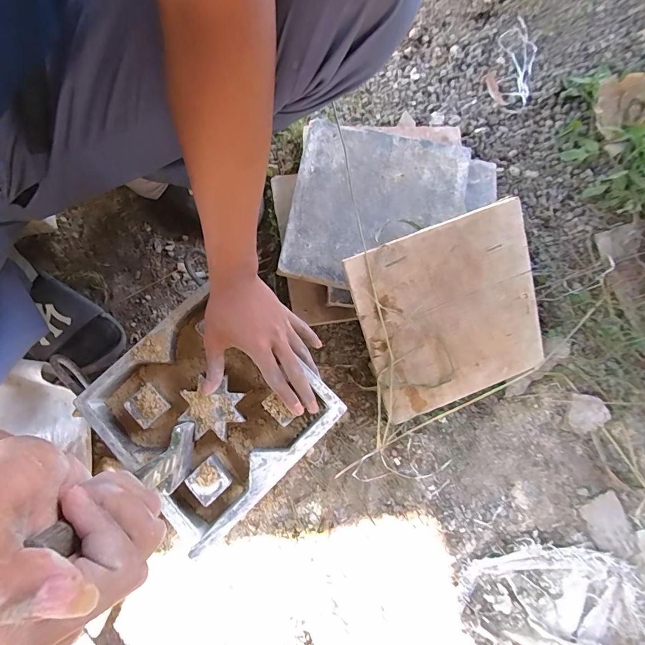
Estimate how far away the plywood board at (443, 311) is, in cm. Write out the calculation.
Opposite edges: (364, 340), (532, 276)
True span ≈ 24.7 cm
Apparent span = √((532 − 364)² + (340 − 276)²) = 180 px
Focal length ≈ 370 px
Distance = focal length × true span / apparent span = 370 × 24.7 / 180 = 50.8 cm
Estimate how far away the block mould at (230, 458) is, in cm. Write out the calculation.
Opposite edges: (165, 518), (321, 378)
True span ≈ 25.3 cm
Apparent span = √((321 − 165)² + (518 − 378)²) = 210 px
Distance = focal length × true span / apparent span = 370 × 25.3 / 210 = 44.6 cm
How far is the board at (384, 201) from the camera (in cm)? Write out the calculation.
Opposite edges: (296, 180), (466, 210)
True span ≈ 25.3 cm
Apparent span = √((466 − 296)² + (210 − 180)²) = 173 px
Distance = focal length × true span / apparent span = 370 × 25.3 / 173 = 54.1 cm
